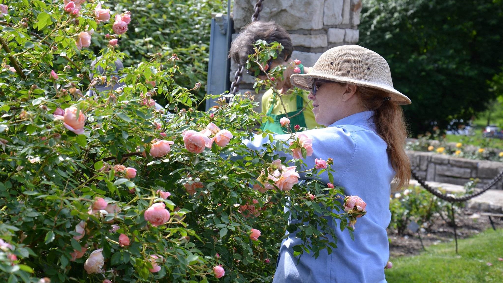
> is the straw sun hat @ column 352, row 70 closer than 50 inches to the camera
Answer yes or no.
no
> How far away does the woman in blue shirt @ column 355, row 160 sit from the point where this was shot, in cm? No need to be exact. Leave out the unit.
193
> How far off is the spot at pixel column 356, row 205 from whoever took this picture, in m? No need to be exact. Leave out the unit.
1.83
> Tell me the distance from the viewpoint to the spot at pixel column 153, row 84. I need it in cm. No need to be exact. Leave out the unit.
198
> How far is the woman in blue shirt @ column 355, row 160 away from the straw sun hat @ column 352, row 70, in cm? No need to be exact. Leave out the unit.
27
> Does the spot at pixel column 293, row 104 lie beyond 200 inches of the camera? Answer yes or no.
no
